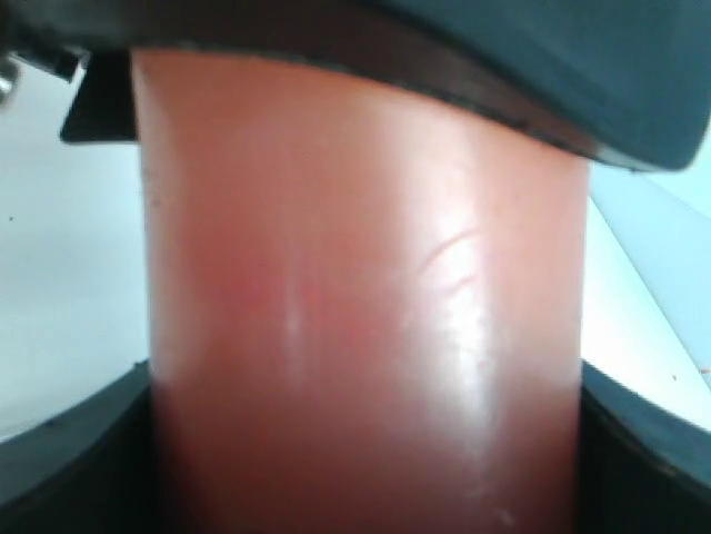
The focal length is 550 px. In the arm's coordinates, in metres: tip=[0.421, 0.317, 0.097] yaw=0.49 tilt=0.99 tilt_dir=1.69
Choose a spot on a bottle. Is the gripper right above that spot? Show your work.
Bottle: at (367, 312)
Spot straight below the gripper: (361, 397)
Error right in the image ≈ -0.030 m
Error up in the image ≈ -0.007 m (measured in the arm's xy plane; from this camera angle, the point appears above the landing spot)
Image right, in the arm's axes = (cos(yaw), sin(yaw)) = (cos(0.49), sin(0.49)) = (0.882, 0.471)
Image up, in the arm's axes = (-sin(yaw), cos(yaw)) = (-0.471, 0.882)
Move = error right × image right + error up × image up = -0.030 × (0.882, 0.471) + (-0.007) × (-0.471, 0.882) = (-0.023, -0.020) m
Goal = tip + move = (0.421, 0.317) + (-0.023, -0.020) = (0.398, 0.297) m
Distance to move = √((-0.023)² + (-0.020)²) = 0.030 m
Lined up (within 0.02 m)? 0.030 ≥ 0.02, so no
